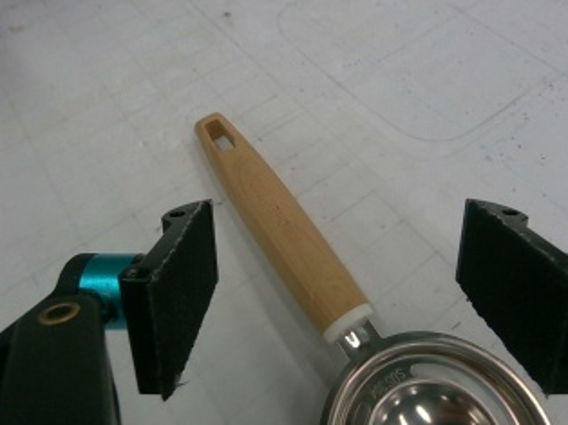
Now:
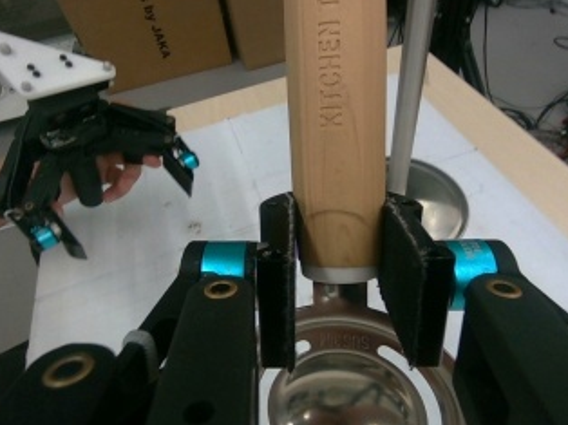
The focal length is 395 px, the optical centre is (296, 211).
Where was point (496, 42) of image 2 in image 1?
out of view
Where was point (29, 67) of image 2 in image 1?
out of view
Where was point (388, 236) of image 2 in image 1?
on the gripper
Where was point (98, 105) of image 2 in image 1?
out of view
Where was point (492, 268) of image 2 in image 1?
on the gripper
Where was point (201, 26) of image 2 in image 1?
out of view
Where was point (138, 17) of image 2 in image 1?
out of view
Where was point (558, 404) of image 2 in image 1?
on the gripper
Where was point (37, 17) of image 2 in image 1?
out of view
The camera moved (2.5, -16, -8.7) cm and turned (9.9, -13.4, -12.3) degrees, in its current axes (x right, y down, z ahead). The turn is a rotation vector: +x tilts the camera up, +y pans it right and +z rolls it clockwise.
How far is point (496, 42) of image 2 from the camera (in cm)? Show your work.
Same point in image 1: out of view, so can't triangulate
Estimated depth ≈ 182.1 cm
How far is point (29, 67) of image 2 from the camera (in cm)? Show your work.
Same point in image 1: out of view, so can't triangulate
Estimated depth ≈ 26.5 cm
